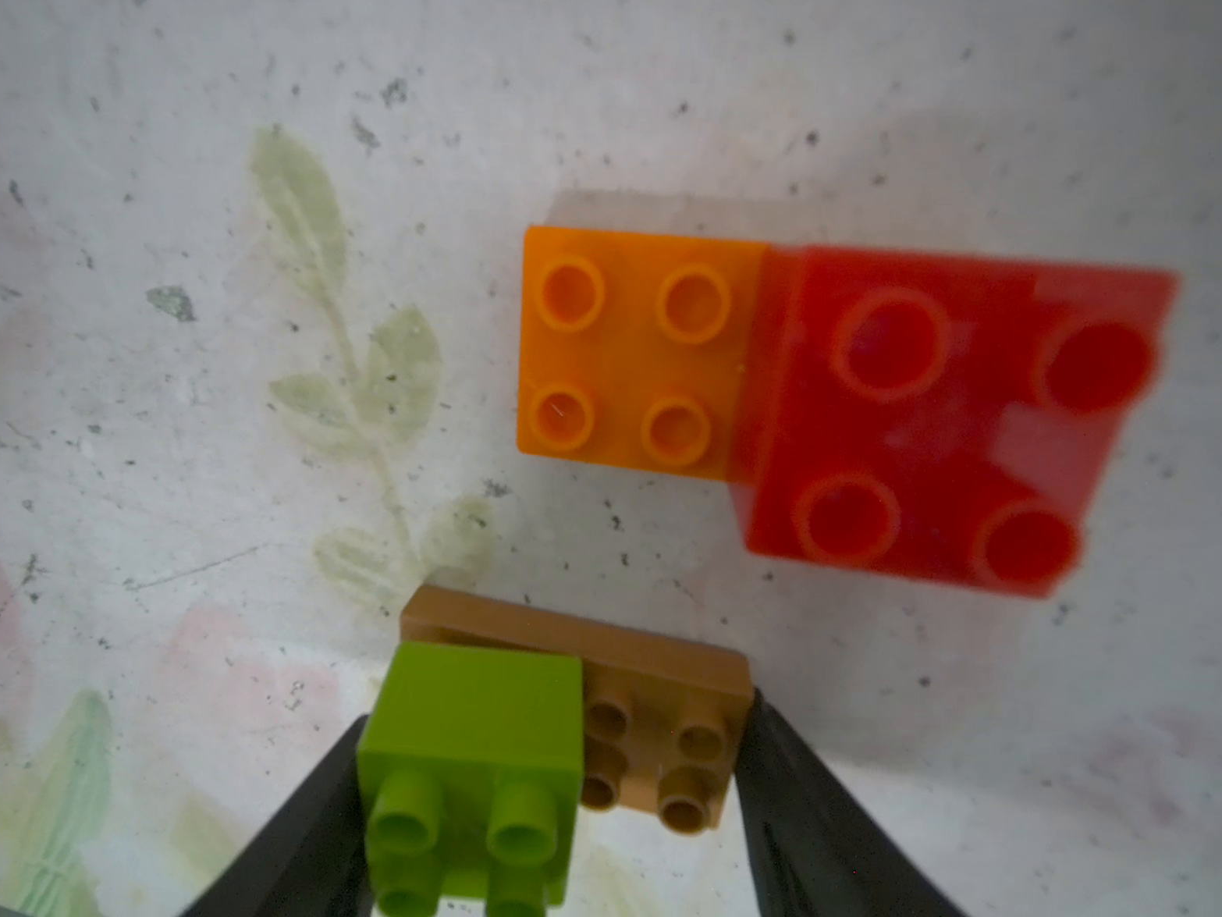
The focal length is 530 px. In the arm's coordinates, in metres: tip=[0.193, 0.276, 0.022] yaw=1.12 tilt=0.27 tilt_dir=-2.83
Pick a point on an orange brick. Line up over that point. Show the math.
Orange brick: pixel (634, 353)
Where the gripper would land: (561, 737)
Gap right in the image ≈ 0.011 m
Gap up in the image ≈ 0.065 m
Image right, in the arm's axes = (cos(yaw), sin(yaw)) = (cos(1.12), sin(1.12)) = (0.436, 0.900)
Image up, in the arm's axes = (-sin(yaw), cos(yaw)) = (-0.900, 0.436)
Move = gap right × image right + gap up × image up = 0.011 × (0.436, 0.900) + 0.065 × (-0.900, 0.436) = (-0.054, 0.038) m
New position = tip + move = (0.193, 0.276) + (-0.054, 0.038) = (0.139, 0.314) m
Length of the move = √((-0.054)² + 0.038²) = 0.066 m
Lined up before moving (within 0.02 m)? 0.066 ≥ 0.02, so no
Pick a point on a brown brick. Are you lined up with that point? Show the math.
Brown brick: pixel (667, 759)
Where the gripper would land: (561, 737)
Gap right in the image ≈ 0.019 m
Gap up in the image ≈ -0.003 m
Image right, in the arm's axes = (cos(yaw), sin(yaw)) = (cos(1.12), sin(1.12)) = (0.436, 0.900)
Image up, in the arm's axes = (-sin(yaw), cos(yaw)) = (-0.900, 0.436)
Move = gap right × image right + gap up × image up = 0.019 × (0.436, 0.900) + (-0.003) × (-0.900, 0.436) = (0.011, 0.016) m
New position = tip + move = (0.193, 0.276) + (0.011, 0.016) = (0.204, 0.292) m
Length of the move = √(0.011² + 0.016²) = 0.019 m
Lined up (within 0.02 m)? 0.019 < 0.02, so yes
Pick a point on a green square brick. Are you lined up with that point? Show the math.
Green square brick: pixel (472, 735)
Where the gripper would land: (561, 737)
Gap right in the image ≈ -0.010 m
Gap up in the image ≈ 0.016 m
Image right, in the arm's axes = (cos(yaw), sin(yaw)) = (cos(1.12), sin(1.12)) = (0.436, 0.900)
Image up, in the arm's axes = (-sin(yaw), cos(yaw)) = (-0.900, 0.436)
Move = gap right × image right + gap up × image up = -0.010 × (0.436, 0.900) + 0.016 × (-0.900, 0.436) = (-0.019, -0.002) m
New position = tip + move = (0.193, 0.276) + (-0.019, -0.002) = (0.174, 0.274) m
Length of the move = √((-0.019)² + (-0.002)²) = 0.019 m
Lined up (within 0.02 m)? 0.019 < 0.02, so yes
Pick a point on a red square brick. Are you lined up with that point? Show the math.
Red square brick: pixel (952, 418)
Where the gripper would land: (561, 737)
Gap right in the image ≈ 0.041 m
Gap up in the image ≈ 0.063 m
Image right, in the arm's axes = (cos(yaw), sin(yaw)) = (cos(1.12), sin(1.12)) = (0.436, 0.900)
Image up, in the arm's axes = (-sin(yaw), cos(yaw)) = (-0.900, 0.436)
Move = gap right × image right + gap up × image up = 0.041 × (0.436, 0.900) + 0.063 × (-0.900, 0.436) = (-0.039, 0.064) m
New position = tip + move = (0.193, 0.276) + (-0.039, 0.064) = (0.154, 0.340) m
Length of the move = √((-0.039)² + 0.064²) = 0.075 m
Lined up (within 0.02 m)? 0.075 ≥ 0.02, so no
